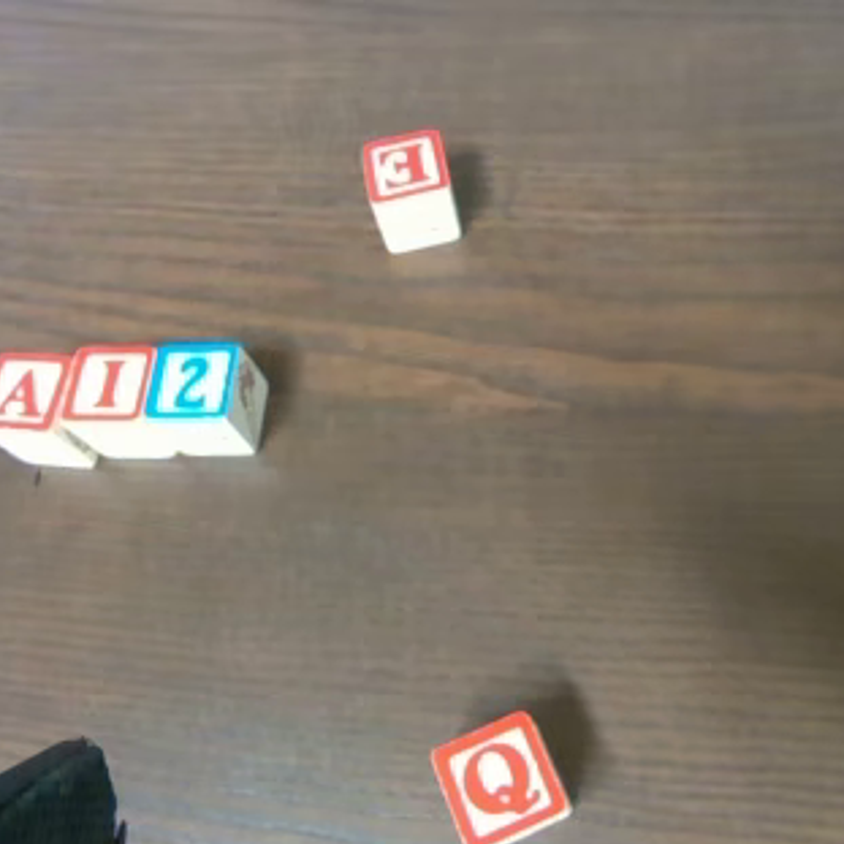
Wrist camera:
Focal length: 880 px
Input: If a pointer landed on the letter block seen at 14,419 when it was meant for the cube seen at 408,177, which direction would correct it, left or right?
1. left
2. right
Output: 2.
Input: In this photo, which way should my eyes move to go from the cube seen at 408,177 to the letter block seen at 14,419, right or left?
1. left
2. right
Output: 1.
